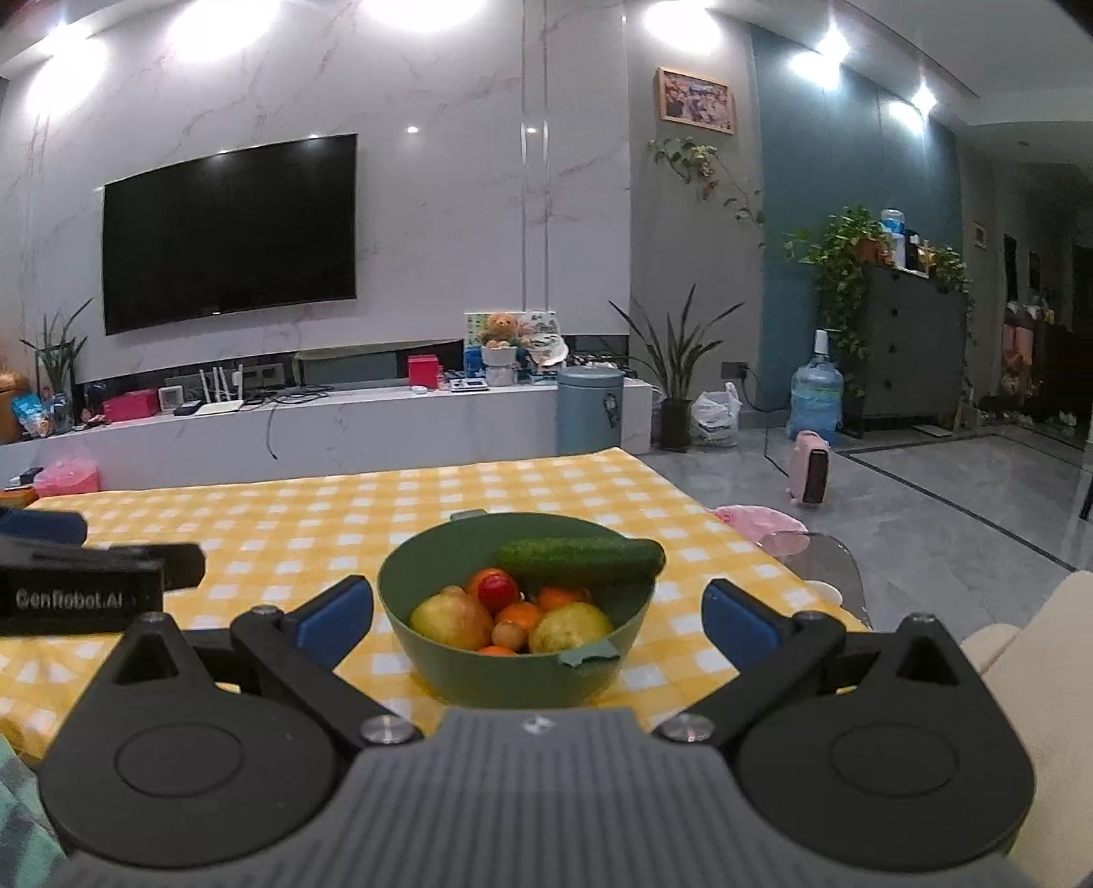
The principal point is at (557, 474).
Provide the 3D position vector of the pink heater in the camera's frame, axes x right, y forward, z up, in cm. 89.9, 154.4, 1.9
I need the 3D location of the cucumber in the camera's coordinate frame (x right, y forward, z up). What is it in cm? 2.5, 36.7, -7.4
